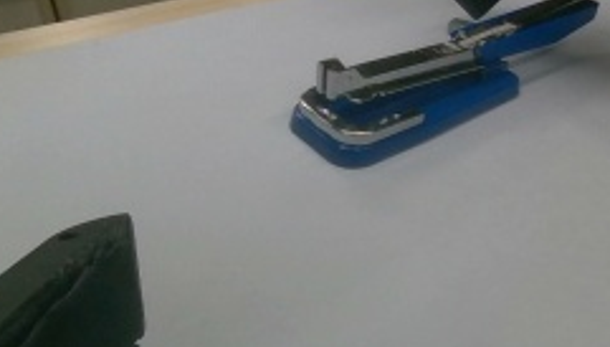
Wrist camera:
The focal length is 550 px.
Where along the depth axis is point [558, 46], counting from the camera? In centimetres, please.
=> I'd estimate 37 centimetres.
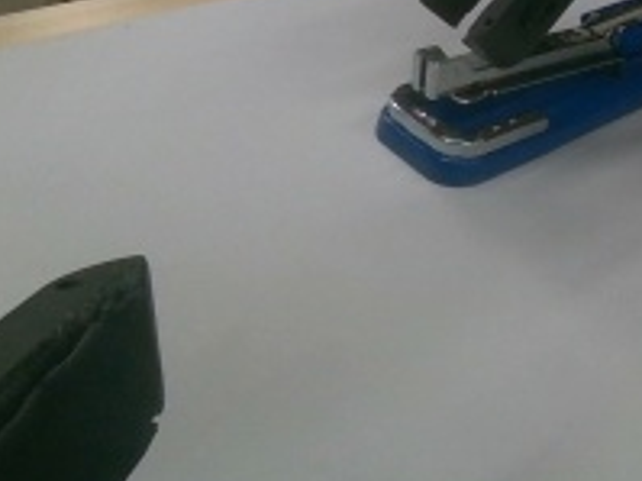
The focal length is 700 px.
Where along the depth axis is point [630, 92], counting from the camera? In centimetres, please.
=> I'd estimate 29 centimetres.
